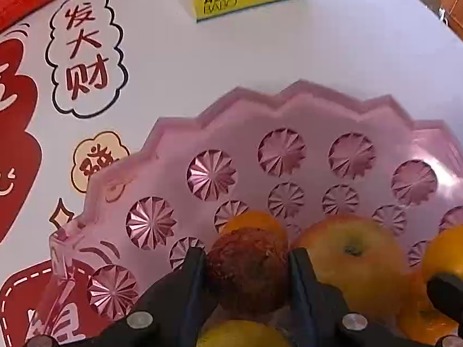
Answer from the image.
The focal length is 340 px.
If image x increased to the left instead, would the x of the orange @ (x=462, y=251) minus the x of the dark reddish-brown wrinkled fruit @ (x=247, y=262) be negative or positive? negative
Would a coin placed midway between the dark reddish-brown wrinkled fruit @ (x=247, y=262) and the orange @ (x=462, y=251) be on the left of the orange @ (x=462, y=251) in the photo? yes
